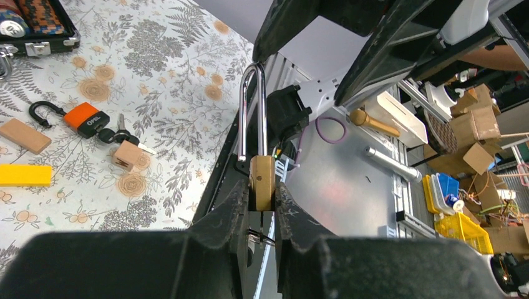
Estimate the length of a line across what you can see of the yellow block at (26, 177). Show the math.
Real span ~ 2.7 cm
Endpoints: (26, 164), (26, 185)
Span in pixels = 185 - 164 = 21 px
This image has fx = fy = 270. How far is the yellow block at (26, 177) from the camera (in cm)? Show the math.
Depth = focal length * real span / span in pixels = 270 * 2.7 / 21 = 34.7 cm
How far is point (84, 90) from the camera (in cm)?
42.8
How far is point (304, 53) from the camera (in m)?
0.755
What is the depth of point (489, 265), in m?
0.703
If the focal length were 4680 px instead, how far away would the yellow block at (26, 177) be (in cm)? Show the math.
Depth = focal length * real span / span in pixels = 4680 * 2.7 / 21 = 601.7 cm
